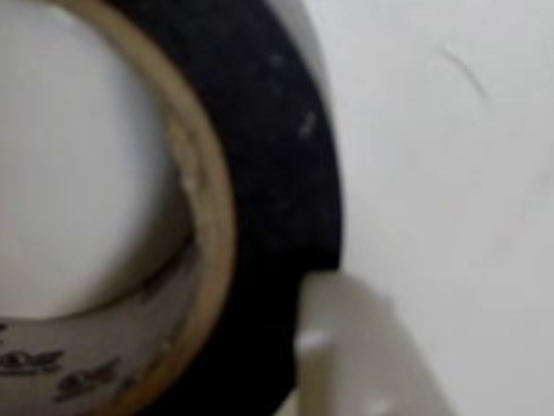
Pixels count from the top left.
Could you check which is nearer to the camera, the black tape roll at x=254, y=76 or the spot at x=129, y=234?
the black tape roll at x=254, y=76
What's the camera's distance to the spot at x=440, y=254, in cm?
approx. 13.3 cm
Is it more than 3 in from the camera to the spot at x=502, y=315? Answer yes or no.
yes
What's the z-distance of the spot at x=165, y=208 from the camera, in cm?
approx. 12.2 cm
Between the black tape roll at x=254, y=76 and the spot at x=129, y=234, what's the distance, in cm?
approx. 6.1 cm
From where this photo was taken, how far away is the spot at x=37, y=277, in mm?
approx. 123 mm
